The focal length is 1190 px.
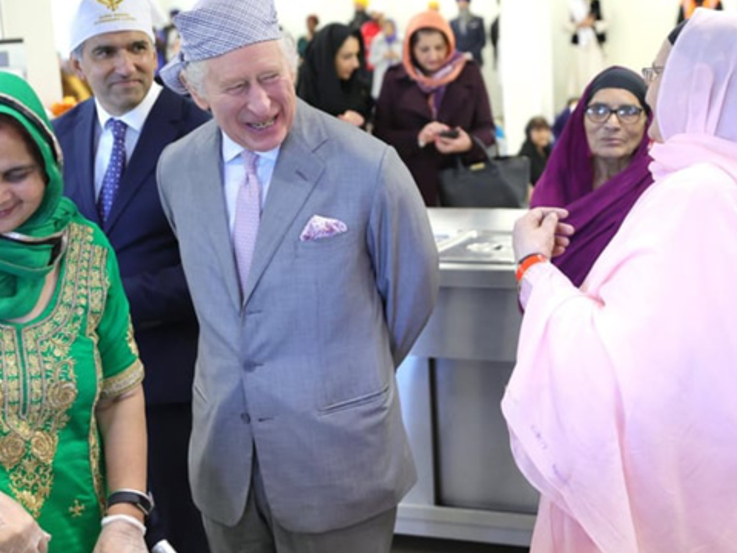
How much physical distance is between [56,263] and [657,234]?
90cm

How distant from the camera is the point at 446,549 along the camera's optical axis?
146 inches

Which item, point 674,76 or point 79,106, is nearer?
point 674,76

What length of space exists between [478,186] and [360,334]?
8.74ft

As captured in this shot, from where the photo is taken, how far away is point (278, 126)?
210cm

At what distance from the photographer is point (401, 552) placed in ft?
12.1

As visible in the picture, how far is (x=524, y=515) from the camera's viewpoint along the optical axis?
345 cm

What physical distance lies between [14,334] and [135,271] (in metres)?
0.82

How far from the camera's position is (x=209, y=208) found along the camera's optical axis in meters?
2.18

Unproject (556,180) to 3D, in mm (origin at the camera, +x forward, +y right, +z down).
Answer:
(2908, 457, -234)

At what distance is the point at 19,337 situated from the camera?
1.72 m

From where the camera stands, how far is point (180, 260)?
256cm

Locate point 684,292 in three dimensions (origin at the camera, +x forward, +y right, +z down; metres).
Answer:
(1.72, 0.45, 0.02)

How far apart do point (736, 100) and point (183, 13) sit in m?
0.95

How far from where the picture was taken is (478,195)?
4.71 meters

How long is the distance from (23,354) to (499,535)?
2.08 metres

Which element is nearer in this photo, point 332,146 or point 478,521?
point 332,146

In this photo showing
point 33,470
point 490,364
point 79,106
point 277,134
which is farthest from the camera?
point 490,364

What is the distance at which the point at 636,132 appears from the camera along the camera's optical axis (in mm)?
2745

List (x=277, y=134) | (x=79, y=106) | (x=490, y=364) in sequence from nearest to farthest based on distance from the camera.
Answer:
1. (x=277, y=134)
2. (x=79, y=106)
3. (x=490, y=364)

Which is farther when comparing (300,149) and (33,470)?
(300,149)

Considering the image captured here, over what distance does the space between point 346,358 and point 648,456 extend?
1.90 feet

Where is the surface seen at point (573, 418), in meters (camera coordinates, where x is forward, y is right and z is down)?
(1.79, 0.31, 0.21)
